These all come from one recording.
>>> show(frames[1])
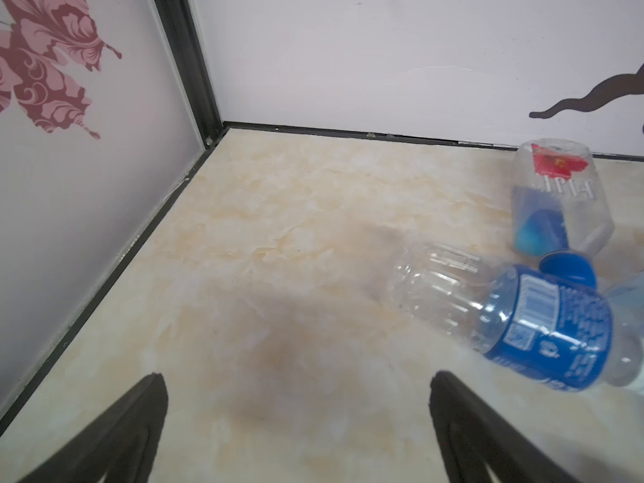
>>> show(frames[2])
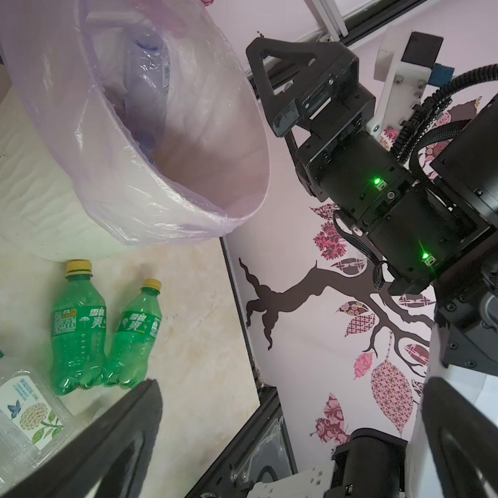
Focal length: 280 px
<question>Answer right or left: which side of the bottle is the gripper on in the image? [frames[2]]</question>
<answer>Right.</answer>
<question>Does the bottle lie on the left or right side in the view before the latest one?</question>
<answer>Right.</answer>
